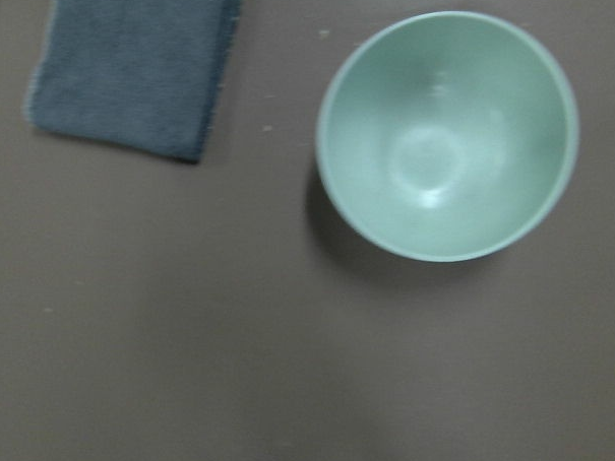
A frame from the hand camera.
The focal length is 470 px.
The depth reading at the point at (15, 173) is 33.2 centimetres.
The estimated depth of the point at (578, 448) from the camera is 30.1 centimetres.
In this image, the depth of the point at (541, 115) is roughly 25.7 centimetres.
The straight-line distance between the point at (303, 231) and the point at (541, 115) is 15.7 centimetres.
